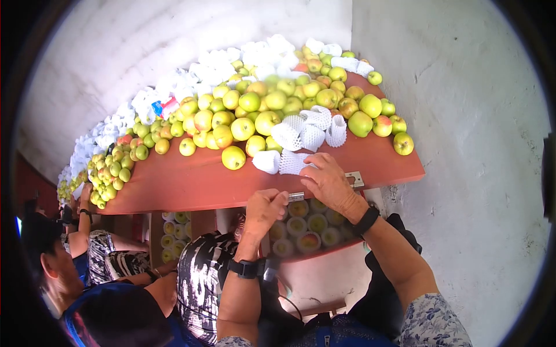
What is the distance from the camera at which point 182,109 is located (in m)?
0.53

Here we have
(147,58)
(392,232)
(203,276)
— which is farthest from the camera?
(147,58)

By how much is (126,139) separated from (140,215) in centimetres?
50.5

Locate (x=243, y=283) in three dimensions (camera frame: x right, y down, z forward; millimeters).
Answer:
(-78, 198, 284)

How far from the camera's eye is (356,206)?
316 millimetres

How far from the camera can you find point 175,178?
532 millimetres

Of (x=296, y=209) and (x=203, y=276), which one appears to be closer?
(x=203, y=276)

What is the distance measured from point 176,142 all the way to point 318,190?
0.60 metres

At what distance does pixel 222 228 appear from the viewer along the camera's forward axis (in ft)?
2.81

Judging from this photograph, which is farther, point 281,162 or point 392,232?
point 281,162

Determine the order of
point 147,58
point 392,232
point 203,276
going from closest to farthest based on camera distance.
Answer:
point 392,232
point 203,276
point 147,58

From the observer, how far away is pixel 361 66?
0.58 metres

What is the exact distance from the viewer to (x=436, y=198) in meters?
0.39

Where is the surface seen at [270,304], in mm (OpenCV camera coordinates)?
(-35, 305, 345)

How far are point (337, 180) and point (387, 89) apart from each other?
0.52 m

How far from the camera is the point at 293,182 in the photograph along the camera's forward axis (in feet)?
1.54

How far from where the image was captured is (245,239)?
31.0 centimetres

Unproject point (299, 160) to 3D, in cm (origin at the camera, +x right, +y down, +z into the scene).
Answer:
(3.4, -4.5, 44.7)

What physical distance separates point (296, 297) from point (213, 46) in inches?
50.22

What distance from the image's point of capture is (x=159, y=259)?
64.2 cm

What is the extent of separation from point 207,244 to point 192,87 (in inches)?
25.72

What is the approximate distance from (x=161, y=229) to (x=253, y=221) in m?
0.71

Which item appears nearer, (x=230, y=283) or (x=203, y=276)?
(x=230, y=283)
